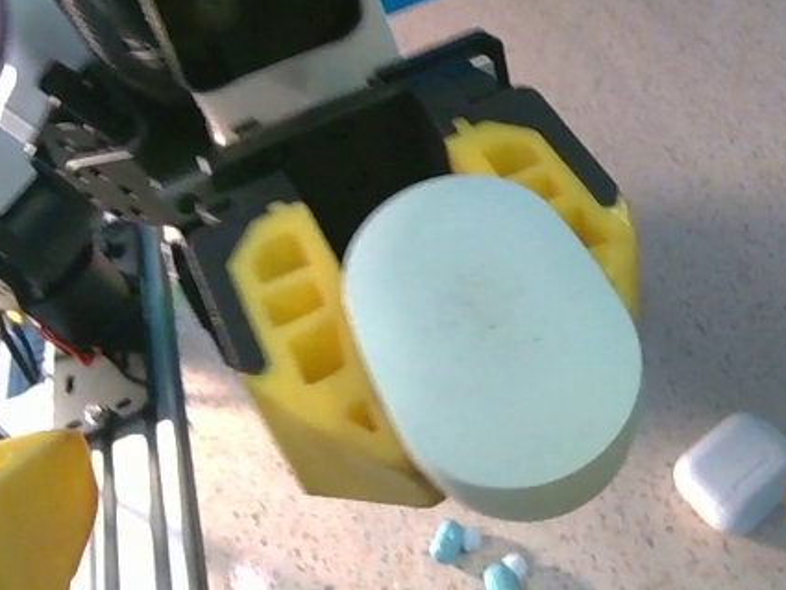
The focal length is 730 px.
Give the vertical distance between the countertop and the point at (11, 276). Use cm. 11.1
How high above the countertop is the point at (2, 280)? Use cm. 11.5
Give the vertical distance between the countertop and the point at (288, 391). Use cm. 28.4
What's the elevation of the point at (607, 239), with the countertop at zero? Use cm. 27.7
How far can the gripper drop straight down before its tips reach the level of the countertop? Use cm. 30.2
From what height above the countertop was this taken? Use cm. 39.1
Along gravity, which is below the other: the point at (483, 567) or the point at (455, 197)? point at (483, 567)
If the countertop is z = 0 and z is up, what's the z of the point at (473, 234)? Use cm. 29.7
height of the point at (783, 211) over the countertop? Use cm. 0.0
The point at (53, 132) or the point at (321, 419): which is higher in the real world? point at (321, 419)
